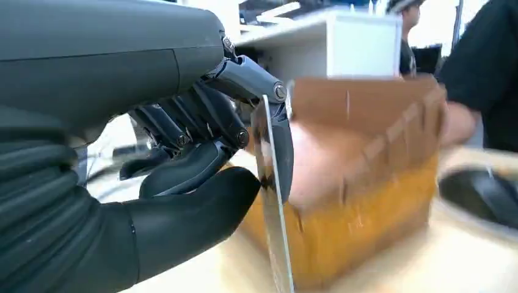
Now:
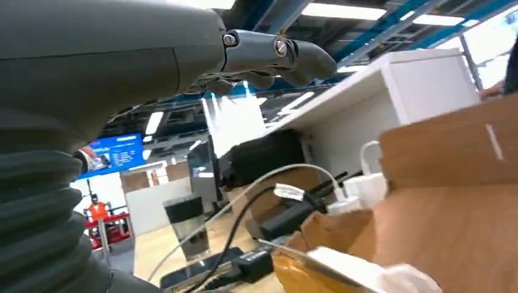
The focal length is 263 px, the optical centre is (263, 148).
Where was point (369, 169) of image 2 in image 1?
[291, 100]
